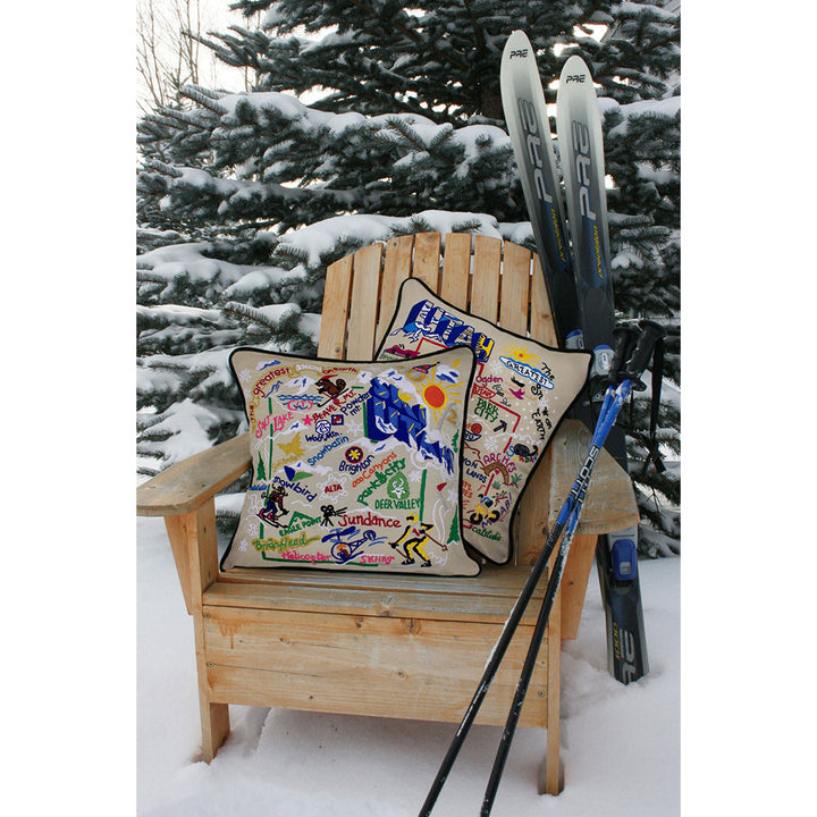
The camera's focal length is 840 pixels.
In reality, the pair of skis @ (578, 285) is seventeen centimetres wide.
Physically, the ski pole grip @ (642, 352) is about thirteen centimetres in length.
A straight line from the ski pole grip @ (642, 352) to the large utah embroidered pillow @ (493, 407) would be thirty-seven centimetres long.
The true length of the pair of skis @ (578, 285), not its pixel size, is one hundred seventy-one centimetres.
